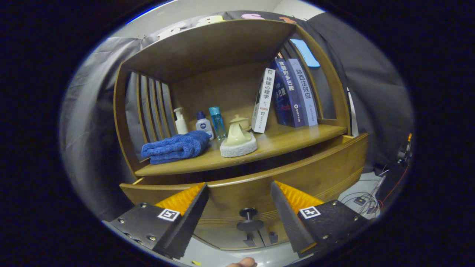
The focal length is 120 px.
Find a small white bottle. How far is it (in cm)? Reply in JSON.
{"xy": [203, 124], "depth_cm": 46.7}
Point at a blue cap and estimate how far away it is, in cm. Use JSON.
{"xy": [215, 111], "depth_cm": 44.0}
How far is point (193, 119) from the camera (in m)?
0.532
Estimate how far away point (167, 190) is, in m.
0.143
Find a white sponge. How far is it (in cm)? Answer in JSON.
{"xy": [241, 149], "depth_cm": 21.1}
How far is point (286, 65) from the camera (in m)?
0.296
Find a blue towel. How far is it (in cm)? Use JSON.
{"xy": [182, 147], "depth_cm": 25.4}
